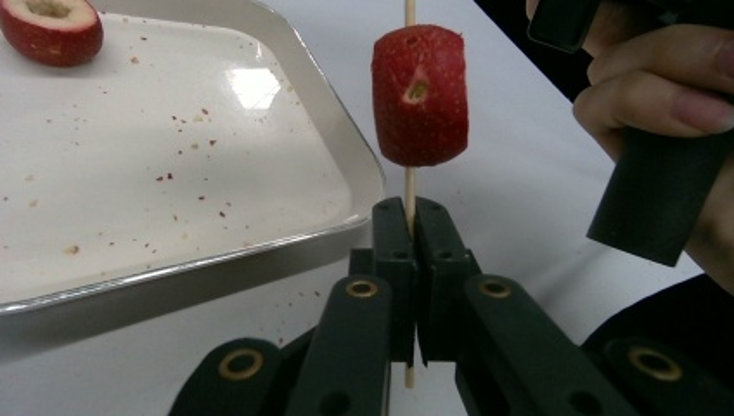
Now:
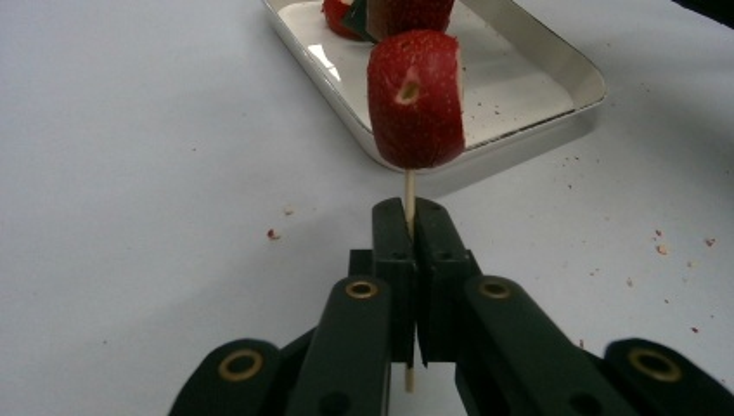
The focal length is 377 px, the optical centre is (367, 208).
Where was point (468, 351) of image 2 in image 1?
on the gripper
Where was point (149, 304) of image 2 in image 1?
out of view
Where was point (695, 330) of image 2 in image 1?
out of view
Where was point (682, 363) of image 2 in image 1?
on the gripper
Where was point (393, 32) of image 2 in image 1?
moved
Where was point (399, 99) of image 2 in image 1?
moved
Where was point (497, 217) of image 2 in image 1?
[114, 399]
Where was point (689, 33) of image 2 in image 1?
[532, 142]
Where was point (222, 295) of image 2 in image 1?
out of view
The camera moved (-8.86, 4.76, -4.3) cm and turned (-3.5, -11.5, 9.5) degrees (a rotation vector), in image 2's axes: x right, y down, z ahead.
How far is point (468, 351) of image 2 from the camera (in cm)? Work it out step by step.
Same point in image 1: it moves with the camera, so can't triangulate
Estimated depth ~ 7.0 cm
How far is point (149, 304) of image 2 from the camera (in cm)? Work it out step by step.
Same point in image 1: out of view, so can't triangulate
Estimated depth ~ 10.8 cm
